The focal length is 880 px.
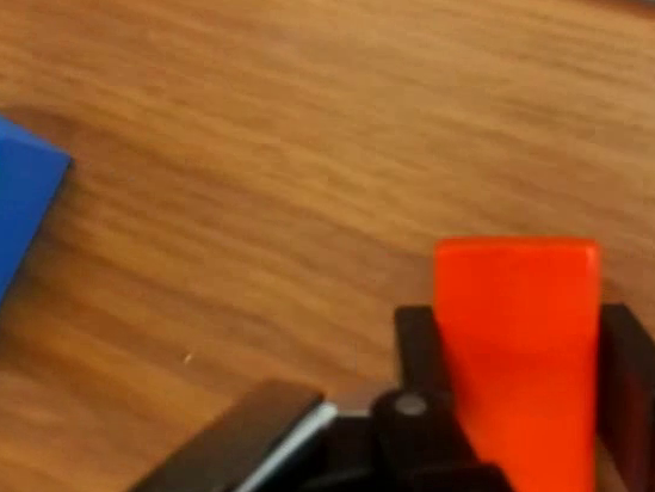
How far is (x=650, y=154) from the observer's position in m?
0.184

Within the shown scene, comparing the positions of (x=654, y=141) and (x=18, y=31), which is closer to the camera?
(x=654, y=141)

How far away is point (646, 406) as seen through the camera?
13.3cm

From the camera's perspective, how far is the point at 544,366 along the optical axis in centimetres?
15.9

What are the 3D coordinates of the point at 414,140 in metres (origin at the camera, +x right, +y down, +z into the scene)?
(0.020, -0.024, 0.199)

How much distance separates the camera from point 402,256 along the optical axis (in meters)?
0.197

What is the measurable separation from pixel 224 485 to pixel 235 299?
0.340 ft

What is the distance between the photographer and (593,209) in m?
0.187

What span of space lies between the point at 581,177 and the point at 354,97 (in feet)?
0.180

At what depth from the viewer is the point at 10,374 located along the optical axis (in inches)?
8.83

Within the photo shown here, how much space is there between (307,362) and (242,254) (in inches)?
1.18

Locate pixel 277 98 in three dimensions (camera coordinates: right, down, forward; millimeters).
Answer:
(-12, -35, 209)

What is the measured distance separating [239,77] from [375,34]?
35mm

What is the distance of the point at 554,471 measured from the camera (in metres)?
0.160

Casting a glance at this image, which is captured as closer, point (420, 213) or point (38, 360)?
point (420, 213)

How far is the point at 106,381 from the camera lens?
0.216 metres

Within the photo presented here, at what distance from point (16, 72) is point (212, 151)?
59 millimetres

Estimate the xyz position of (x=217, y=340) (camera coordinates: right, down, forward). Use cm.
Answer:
(-2.6, 2.3, 20.9)

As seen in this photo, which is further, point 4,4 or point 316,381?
point 4,4

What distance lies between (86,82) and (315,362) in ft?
0.302

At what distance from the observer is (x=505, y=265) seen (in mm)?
159
